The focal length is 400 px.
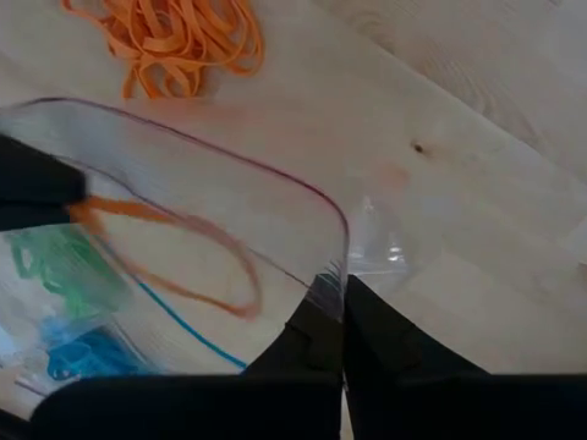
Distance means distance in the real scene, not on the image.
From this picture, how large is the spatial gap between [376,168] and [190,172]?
0.432ft

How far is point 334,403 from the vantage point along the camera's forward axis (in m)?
0.037

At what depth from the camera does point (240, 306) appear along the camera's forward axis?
1.097 ft

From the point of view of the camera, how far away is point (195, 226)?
30.7cm

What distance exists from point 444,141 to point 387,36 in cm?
7.4

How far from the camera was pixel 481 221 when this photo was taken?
0.270 m

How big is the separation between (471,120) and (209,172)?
0.178 meters

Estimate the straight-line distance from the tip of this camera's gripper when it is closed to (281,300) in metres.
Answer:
0.222

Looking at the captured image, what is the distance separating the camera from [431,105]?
0.243 m

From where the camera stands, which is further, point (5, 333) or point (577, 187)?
point (5, 333)

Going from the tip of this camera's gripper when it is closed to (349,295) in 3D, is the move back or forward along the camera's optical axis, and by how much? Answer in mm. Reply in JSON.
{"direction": "back", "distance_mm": 18}

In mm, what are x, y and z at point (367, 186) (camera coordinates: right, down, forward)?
(51, -23, 272)

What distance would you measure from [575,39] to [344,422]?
35.4 centimetres

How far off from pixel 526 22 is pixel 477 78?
0.122 ft

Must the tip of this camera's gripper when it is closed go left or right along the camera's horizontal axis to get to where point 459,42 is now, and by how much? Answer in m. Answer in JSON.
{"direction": "right", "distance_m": 0.082}

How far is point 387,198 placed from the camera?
10.77 inches

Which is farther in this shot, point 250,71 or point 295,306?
point 295,306

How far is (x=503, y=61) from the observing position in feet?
0.744

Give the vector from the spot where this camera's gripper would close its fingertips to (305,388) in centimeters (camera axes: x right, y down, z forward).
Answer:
(-1.3, -0.5, -7.4)

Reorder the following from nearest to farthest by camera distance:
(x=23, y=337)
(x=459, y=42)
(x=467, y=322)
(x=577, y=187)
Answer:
(x=459, y=42) → (x=577, y=187) → (x=467, y=322) → (x=23, y=337)

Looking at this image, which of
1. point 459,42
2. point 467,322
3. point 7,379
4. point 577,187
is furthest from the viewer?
point 7,379

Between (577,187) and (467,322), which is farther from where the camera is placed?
(467,322)

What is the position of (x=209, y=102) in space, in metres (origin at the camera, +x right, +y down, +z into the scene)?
(-0.055, -0.078, 0.263)

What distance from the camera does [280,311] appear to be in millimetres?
330

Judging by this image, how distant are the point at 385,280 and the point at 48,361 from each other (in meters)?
0.346

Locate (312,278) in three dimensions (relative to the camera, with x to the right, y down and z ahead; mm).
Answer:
(15, 46, 311)

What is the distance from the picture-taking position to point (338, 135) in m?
0.260
